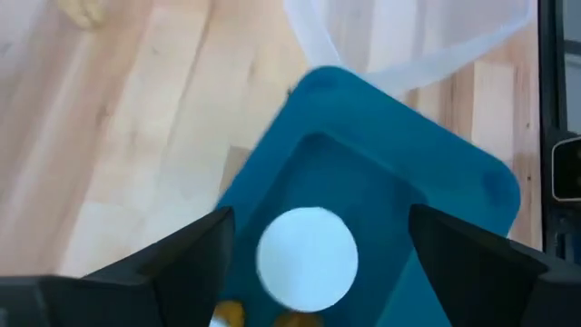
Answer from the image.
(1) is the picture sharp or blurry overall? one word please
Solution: blurry
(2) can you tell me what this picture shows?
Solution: a dark gripper is over a blue tray with a round white item and some yellowish-brown ones, on a wooden surface with a translucent whitish container nearby.
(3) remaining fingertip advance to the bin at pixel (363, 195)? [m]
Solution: Approximately 0.093 meters.
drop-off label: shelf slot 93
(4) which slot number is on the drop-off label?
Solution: the label says slot 93.
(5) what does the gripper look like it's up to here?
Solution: picking or placing small items
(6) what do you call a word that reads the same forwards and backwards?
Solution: a palindrome
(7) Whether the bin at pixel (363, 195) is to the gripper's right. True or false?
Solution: true
